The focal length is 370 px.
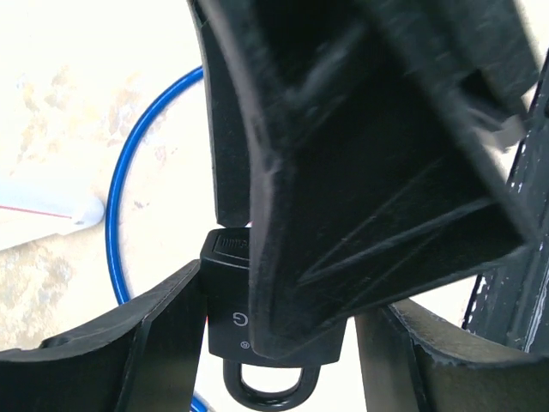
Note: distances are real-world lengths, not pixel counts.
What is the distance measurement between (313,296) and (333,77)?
55 millimetres

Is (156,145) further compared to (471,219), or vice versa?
(156,145)

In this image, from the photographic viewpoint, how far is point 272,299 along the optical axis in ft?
0.287

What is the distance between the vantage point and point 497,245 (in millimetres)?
76

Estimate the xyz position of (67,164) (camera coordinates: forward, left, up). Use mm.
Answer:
(429, 231, 47)

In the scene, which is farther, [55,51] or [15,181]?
[55,51]

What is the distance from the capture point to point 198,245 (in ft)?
1.323

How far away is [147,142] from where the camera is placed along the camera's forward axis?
42.6cm

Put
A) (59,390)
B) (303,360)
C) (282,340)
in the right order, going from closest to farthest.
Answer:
(59,390), (282,340), (303,360)

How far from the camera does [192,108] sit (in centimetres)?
42.7

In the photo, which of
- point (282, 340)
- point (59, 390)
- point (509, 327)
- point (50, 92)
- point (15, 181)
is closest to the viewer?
point (59, 390)

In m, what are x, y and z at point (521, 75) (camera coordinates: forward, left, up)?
(0.071, -0.050, 0.027)

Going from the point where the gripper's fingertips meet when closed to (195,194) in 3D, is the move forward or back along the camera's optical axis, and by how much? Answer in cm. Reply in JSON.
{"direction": "forward", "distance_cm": 26.4}

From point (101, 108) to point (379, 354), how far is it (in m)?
0.437

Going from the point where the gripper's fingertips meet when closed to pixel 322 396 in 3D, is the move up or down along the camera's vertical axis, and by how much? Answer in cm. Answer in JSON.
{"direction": "down", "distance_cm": 16.8}

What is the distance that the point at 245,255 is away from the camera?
12.7cm

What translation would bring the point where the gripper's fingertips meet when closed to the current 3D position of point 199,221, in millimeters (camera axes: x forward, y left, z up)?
(259, 84, 9)

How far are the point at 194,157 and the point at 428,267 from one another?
36.5 centimetres

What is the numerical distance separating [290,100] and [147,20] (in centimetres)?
47.4

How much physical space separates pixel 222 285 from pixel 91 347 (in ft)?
0.191

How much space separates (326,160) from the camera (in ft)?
0.205

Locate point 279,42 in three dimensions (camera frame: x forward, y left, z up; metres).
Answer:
(0.047, -0.001, 0.021)

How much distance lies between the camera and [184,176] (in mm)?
416

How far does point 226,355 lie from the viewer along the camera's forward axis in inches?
5.46

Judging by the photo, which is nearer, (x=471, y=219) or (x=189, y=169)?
(x=471, y=219)

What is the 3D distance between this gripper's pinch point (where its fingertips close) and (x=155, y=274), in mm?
289

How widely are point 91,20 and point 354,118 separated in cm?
50.4
